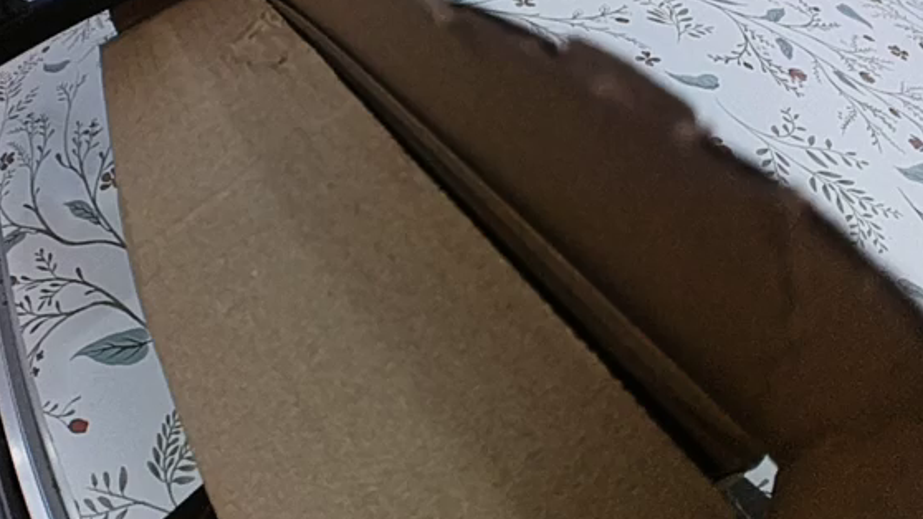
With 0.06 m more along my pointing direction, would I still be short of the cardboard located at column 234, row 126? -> no
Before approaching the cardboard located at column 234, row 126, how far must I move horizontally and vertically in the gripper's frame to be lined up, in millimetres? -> left: 43 mm / up: 57 mm
